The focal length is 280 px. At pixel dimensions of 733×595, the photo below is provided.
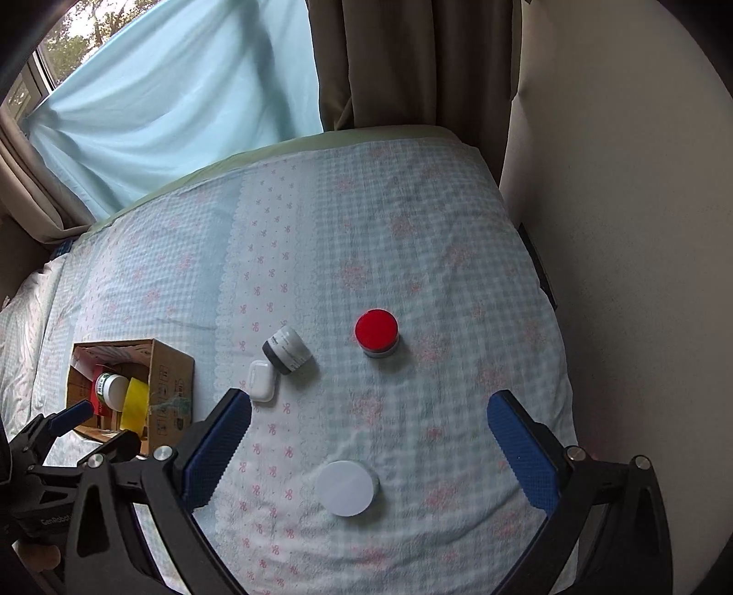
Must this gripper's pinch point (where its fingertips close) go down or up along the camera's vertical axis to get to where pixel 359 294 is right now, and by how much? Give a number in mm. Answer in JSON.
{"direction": "up", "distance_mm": 65}

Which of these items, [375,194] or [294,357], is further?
[375,194]

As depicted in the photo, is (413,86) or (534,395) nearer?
(534,395)

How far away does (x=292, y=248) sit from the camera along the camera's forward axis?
458mm

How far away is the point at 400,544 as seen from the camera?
0.836 feet

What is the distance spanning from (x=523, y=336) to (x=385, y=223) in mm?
282

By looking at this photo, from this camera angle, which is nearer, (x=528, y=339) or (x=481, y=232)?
(x=528, y=339)

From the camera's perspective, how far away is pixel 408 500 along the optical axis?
0.935 feet

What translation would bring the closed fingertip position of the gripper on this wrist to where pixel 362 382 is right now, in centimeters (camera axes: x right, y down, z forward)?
(-0.6, 5.3, 22.9)

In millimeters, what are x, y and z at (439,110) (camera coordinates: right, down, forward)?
(192, -538, 580)

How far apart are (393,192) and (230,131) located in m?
0.69

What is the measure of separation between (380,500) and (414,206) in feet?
1.50

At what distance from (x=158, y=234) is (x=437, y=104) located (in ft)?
2.58

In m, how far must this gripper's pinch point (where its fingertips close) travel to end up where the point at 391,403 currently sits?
0.23

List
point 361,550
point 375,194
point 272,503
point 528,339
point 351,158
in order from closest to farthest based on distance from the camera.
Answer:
1. point 361,550
2. point 272,503
3. point 528,339
4. point 375,194
5. point 351,158

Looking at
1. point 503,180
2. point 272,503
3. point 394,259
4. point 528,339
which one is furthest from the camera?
point 503,180

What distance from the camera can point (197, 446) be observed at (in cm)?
7.2

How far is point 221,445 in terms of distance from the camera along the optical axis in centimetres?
8.3

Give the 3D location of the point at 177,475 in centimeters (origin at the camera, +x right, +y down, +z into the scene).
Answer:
(-5.6, 4.8, 5.9)

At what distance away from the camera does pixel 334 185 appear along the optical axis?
508mm

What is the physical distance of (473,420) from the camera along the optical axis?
316 mm

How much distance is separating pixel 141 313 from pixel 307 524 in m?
0.51

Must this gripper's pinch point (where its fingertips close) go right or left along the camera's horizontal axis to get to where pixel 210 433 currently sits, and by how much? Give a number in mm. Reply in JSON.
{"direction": "left", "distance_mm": 54}

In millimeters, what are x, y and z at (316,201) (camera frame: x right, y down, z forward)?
(-93, -212, 496)

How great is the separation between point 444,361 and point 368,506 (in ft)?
0.70

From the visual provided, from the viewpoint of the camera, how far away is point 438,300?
385 mm

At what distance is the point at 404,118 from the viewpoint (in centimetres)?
59.8
